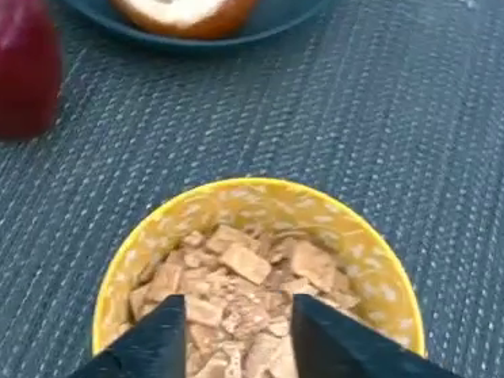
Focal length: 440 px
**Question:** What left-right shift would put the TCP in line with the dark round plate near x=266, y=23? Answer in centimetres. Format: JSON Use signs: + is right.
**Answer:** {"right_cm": 3}

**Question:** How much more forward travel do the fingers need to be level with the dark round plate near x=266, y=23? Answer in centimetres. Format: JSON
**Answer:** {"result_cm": 20}

